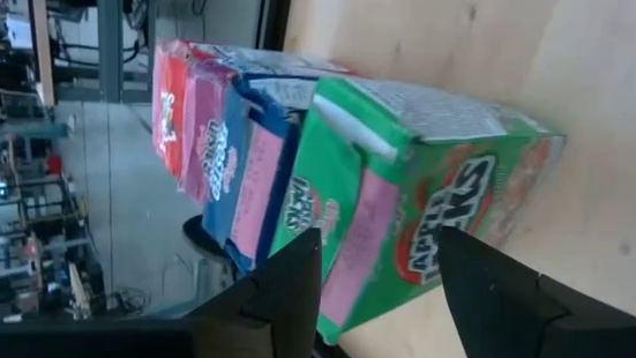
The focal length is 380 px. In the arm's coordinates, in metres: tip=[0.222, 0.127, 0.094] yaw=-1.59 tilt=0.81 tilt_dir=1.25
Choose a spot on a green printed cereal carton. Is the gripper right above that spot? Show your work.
Green printed cereal carton: pixel (424, 158)
Going straight down, the gripper lands at: (378, 239)
Error right in the image ≈ 0.014 m
Error up in the image ≈ 0.024 m
Image right, in the arm's axes = (cos(yaw), sin(yaw)) = (cos(-1.59), sin(-1.59)) = (-0.019, -1.000)
Image up, in the arm's axes = (-sin(yaw), cos(yaw)) = (1.000, -0.019)
Move = error right × image right + error up × image up = 0.014 × (-0.019, -1.000) + 0.024 × (1.000, -0.019) = (0.024, -0.014) m
New position = tip + move = (0.222, 0.127) + (0.024, -0.014) = (0.246, 0.113) m
Distance to move = √(0.024² + (-0.014)²) = 0.028 m
Lined up (within 0.02 m)? 0.028 ≥ 0.02, so no
